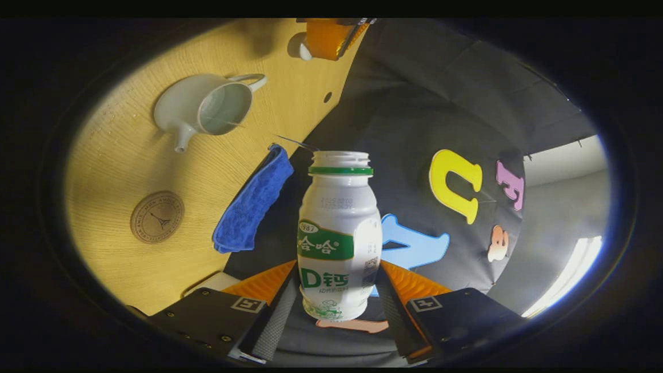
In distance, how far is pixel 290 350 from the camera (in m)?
0.306

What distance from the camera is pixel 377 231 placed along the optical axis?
0.364 ft

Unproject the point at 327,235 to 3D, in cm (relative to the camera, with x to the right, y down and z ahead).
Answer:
(-0.2, 3.0, 10.0)

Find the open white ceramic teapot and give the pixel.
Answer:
(203, 110)

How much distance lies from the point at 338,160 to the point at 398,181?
49.5 cm

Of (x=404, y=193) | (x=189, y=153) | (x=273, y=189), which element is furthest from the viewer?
(x=404, y=193)

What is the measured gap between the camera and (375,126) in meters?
0.651

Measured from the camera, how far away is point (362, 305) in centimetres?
11.7

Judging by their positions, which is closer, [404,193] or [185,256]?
[185,256]

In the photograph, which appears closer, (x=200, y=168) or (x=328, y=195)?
(x=328, y=195)

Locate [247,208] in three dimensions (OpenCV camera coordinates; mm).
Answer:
(-151, 42, 314)

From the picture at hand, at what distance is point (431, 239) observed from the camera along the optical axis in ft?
1.571

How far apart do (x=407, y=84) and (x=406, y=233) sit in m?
0.697

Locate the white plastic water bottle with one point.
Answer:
(339, 239)

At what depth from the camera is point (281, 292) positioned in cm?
9.1

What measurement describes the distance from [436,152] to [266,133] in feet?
1.863

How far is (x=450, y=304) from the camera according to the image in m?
0.059

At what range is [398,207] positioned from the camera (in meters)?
0.517

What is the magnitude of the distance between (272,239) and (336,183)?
412 mm
